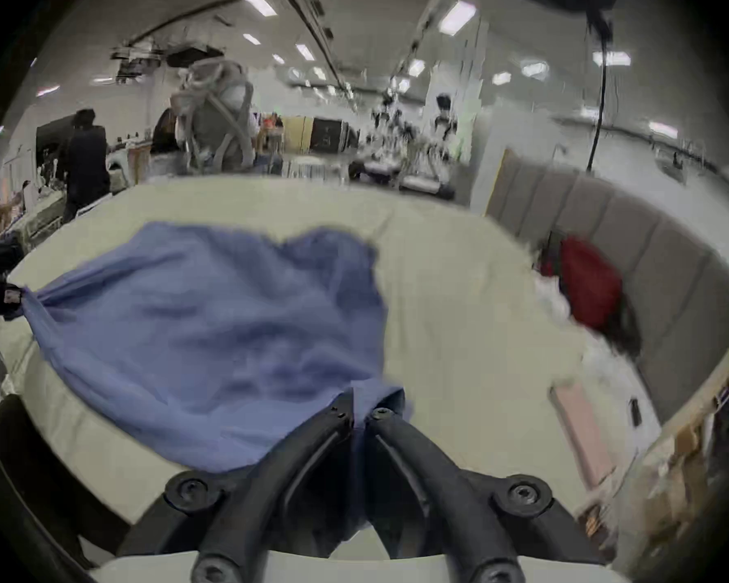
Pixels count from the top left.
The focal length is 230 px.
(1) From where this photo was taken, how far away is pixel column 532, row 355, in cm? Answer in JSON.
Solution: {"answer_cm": 27.4}
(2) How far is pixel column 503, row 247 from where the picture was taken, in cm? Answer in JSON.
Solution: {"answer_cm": 62.8}
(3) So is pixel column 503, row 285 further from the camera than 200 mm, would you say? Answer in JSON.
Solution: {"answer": true}
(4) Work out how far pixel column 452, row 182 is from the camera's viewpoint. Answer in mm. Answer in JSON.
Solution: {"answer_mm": 3057}
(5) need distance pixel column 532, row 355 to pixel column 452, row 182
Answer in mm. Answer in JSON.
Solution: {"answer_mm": 3438}
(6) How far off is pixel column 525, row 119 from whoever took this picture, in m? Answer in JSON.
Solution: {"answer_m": 1.872}
